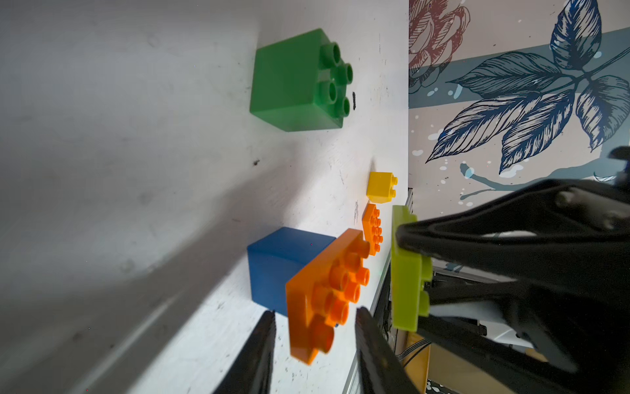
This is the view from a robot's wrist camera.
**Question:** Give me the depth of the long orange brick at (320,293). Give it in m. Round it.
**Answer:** That's 0.08 m.

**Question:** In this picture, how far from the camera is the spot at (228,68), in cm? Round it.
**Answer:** Estimated at 10 cm.

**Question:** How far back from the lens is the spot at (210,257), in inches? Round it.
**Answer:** Somewhere near 4 in.

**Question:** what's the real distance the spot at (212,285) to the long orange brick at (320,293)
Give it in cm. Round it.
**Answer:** roughly 5 cm

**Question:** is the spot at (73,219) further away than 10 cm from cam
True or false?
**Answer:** False.

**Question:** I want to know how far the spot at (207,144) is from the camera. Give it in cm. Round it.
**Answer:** Looks like 9 cm.

